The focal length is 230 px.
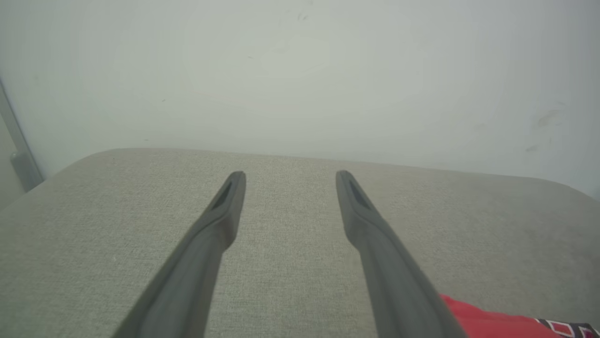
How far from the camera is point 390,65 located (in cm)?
54.7

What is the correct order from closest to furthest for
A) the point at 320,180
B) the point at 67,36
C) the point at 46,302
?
the point at 46,302
the point at 320,180
the point at 67,36

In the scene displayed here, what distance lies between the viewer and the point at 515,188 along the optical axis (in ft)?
1.442

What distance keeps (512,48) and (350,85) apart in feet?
1.312

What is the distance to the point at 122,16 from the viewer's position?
18.95 inches

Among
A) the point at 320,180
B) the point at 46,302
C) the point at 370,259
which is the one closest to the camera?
the point at 370,259

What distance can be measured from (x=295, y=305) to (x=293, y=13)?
1.726 ft

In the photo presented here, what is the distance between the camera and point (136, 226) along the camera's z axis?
26.2cm

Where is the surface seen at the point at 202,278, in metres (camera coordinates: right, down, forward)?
(-0.026, 0.032, 0.062)

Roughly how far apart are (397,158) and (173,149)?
574mm

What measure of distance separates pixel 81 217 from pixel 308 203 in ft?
0.924

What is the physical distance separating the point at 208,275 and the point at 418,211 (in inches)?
13.36

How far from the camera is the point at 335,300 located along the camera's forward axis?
0.210 meters

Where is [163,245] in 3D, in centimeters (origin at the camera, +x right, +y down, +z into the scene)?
(-14.3, 9.2, 24.3)

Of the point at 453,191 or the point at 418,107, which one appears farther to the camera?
the point at 418,107

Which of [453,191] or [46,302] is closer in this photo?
[46,302]

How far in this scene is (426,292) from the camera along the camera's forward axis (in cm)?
5.4

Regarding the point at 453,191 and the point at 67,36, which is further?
the point at 67,36

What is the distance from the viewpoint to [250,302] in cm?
20.1

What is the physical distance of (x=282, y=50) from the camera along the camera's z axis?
1.720 feet

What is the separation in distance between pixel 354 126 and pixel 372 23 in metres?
0.241

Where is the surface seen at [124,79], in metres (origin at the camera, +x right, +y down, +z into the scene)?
(-0.415, -0.191, 0.545)

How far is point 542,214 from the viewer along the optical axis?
1.200 feet
